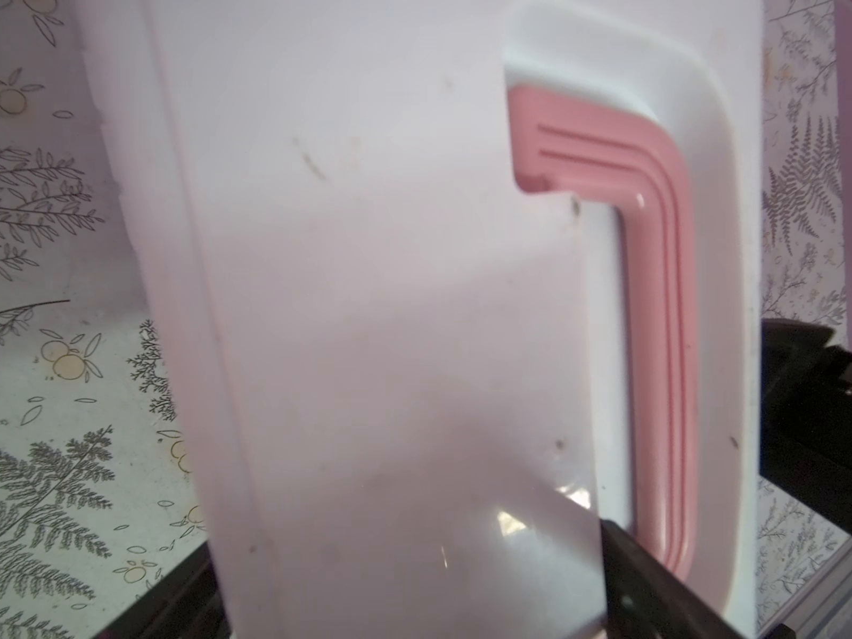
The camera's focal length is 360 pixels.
Q: What lateral and vertical jog brings the TCP onto the line toward the handle at column 661, row 332 (centimetres)? Just the number. Use signs: + is right and down.
A: 6.2, -4.7
Q: Along the line the hand is pointing, how far ahead of the fingertips does the handle at column 661, row 332 lie (centimetres)? Just the number.
A: 1.9
